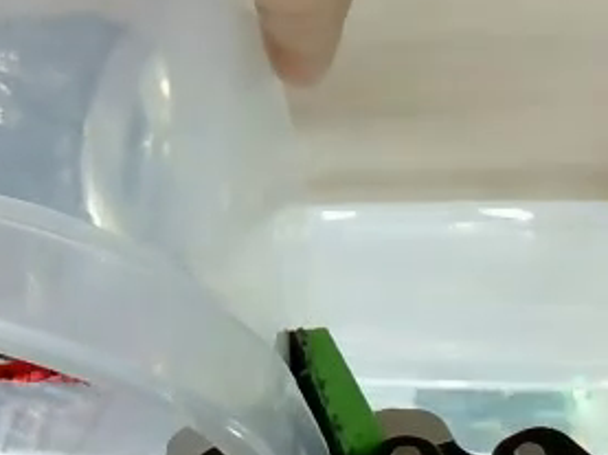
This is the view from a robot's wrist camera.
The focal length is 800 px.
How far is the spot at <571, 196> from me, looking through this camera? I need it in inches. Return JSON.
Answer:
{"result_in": 13.9}
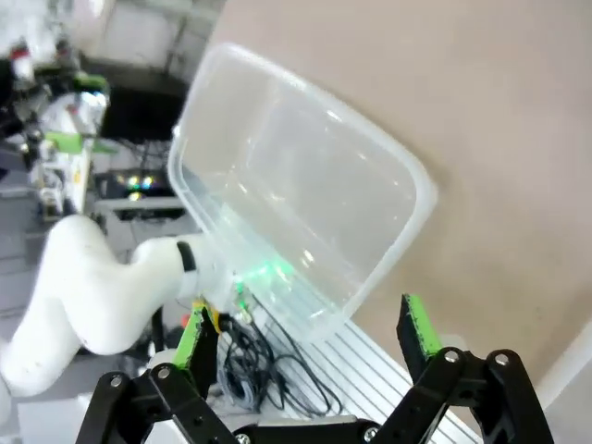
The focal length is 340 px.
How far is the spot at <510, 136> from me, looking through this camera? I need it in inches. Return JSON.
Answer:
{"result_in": 10.3}
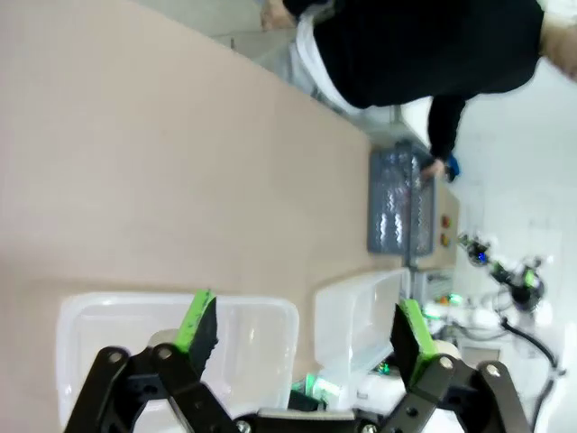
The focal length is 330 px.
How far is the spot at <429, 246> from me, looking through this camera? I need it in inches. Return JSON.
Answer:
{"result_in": 36.4}
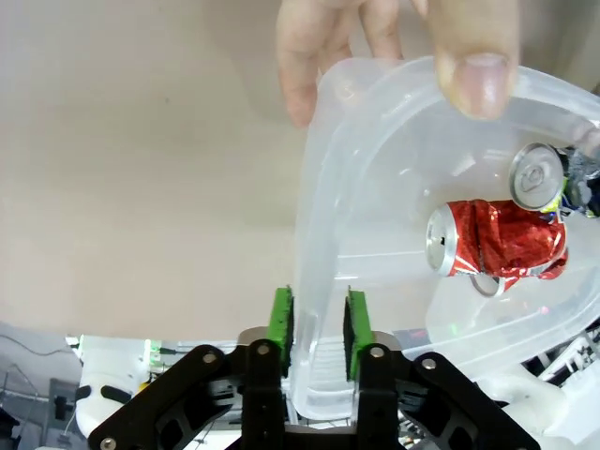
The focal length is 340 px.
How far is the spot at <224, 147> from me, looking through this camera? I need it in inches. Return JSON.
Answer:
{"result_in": 11.6}
